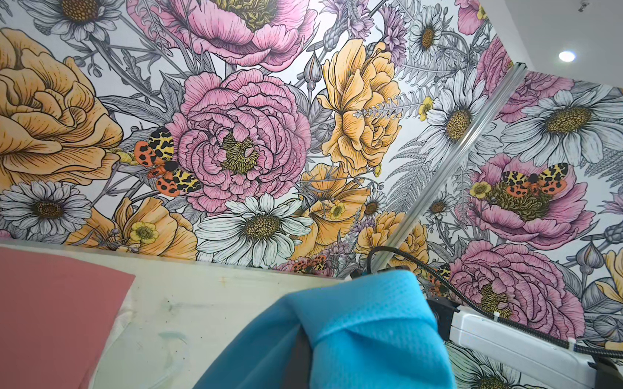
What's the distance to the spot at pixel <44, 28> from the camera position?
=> Maybe 39.6 cm.
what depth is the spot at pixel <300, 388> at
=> Close to 6.4 cm.
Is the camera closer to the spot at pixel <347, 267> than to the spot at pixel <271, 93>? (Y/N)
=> N.
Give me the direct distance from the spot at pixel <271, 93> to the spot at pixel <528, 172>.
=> Looks like 78.8 cm.
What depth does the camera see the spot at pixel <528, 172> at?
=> I'd say 74.4 cm.
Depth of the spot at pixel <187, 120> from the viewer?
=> 53.4 cm, roughly.
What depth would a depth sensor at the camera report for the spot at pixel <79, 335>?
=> The depth is 37.8 cm.
